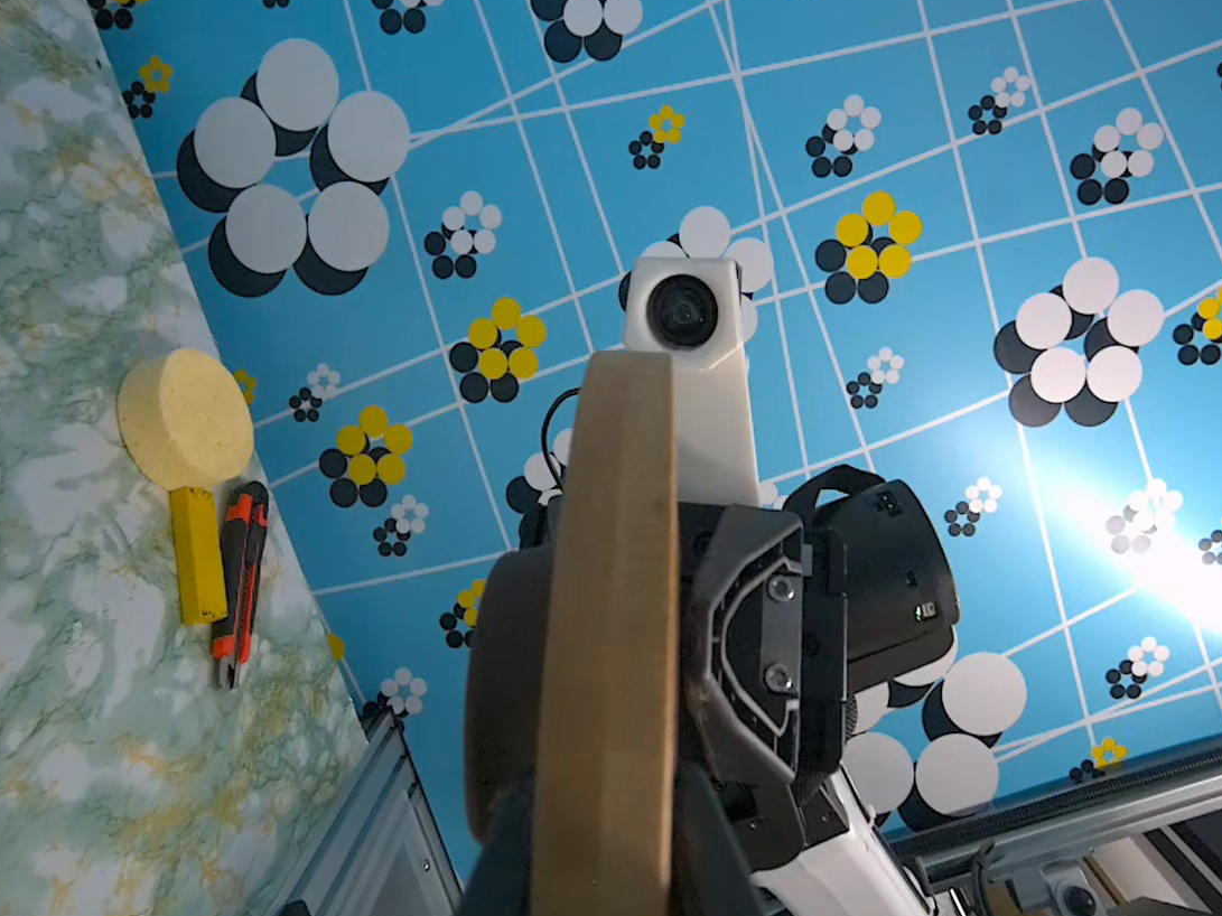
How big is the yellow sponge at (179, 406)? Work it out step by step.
True size ≈ 9.4 cm
Opposite edges: (163, 357), (207, 487)
Size in pixels = √((207 - 163)² + (487 - 357)²) = 137 px
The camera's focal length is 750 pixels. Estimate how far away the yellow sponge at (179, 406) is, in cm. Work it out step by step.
Depth = focal length × true size / size in pixels = 750 × 9.4 / 137 = 51.5 cm
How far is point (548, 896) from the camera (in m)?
0.07
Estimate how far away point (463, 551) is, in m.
0.74
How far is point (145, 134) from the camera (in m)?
0.71
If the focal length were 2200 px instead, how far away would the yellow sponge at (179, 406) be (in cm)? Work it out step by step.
Depth = focal length × true size / size in pixels = 2200 × 9.4 / 137 = 150.9 cm
